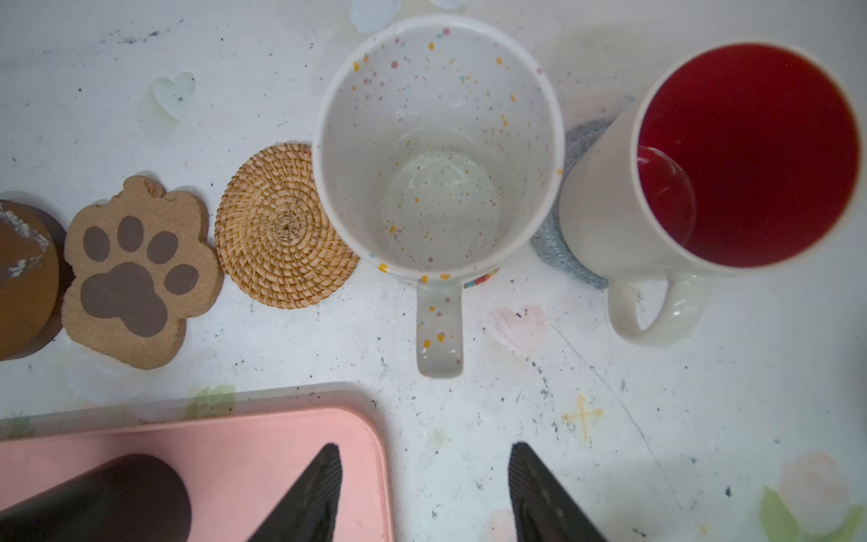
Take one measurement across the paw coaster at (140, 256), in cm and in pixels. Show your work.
Physical size: about 11.7 cm
Edge pixels: (104, 353), (173, 192)
Size in pixels = sqrt((173 - 104)^2 + (353 - 192)^2) = 175 px
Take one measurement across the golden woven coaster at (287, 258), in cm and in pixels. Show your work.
Physical size: about 10.5 cm
Edge pixels: (246, 162), (309, 305)
Size in pixels = sqrt((309 - 246)^2 + (305 - 162)^2) = 156 px
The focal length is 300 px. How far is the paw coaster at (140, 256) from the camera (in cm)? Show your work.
Distance from the camera = focal length * physical size / size in pixels = 300 * 11.7 / 175 = 20.1 cm
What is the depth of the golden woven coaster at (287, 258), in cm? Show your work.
Distance from the camera = focal length * physical size / size in pixels = 300 * 10.5 / 156 = 20.2 cm
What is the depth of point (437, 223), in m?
0.195
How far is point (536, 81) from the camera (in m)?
0.106
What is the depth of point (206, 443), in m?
0.208
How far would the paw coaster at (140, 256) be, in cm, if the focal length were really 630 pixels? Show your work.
Distance from the camera = focal length * physical size / size in pixels = 630 * 11.7 / 175 = 42.1 cm
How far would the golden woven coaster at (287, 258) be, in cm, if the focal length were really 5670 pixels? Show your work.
Distance from the camera = focal length * physical size / size in pixels = 5670 * 10.5 / 156 = 381.6 cm
